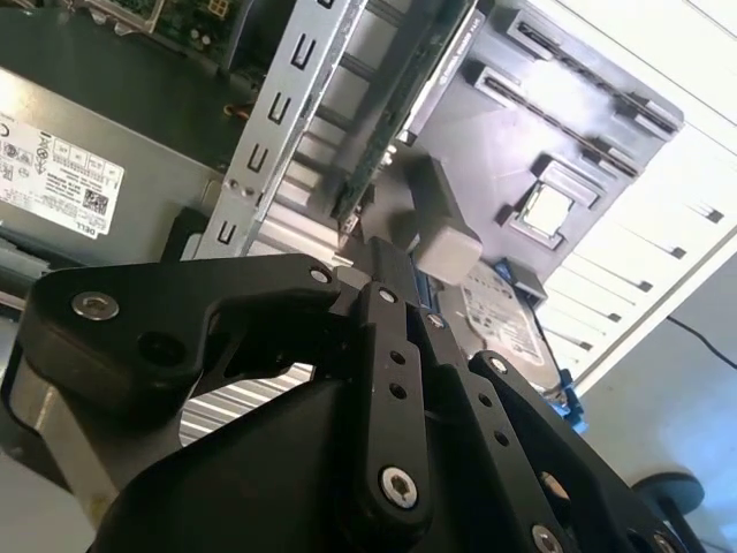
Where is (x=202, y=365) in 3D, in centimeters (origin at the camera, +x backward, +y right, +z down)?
(-7.2, -2.6, 1.4)

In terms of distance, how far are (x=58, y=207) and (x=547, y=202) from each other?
32.2 centimetres

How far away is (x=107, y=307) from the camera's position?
2.82 inches

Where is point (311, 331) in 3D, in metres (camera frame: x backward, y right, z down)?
(-0.112, -0.014, 0.014)

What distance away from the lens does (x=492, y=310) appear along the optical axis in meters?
0.322

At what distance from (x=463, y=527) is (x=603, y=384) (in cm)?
176.3

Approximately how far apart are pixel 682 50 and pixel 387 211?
236mm

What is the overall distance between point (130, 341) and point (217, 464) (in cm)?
2.3

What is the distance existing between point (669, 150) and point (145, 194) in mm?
370

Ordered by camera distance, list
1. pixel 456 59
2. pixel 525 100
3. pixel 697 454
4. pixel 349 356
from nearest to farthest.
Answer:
pixel 349 356, pixel 456 59, pixel 525 100, pixel 697 454

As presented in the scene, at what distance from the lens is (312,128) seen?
34.3 centimetres

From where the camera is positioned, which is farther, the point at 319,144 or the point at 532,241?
the point at 532,241

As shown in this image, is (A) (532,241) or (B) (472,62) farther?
(A) (532,241)

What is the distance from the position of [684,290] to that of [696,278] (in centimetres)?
1.5

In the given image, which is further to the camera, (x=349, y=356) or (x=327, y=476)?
(x=349, y=356)

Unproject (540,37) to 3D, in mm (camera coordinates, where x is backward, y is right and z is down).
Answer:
(-287, 110, -152)

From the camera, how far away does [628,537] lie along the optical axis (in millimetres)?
77

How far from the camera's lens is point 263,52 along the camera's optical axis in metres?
0.177

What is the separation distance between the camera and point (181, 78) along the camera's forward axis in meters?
0.272

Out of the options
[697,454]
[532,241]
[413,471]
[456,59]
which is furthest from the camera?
[697,454]

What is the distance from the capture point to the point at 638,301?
1.393ft

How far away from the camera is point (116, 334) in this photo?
2.66 inches

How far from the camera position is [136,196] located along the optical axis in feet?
0.678
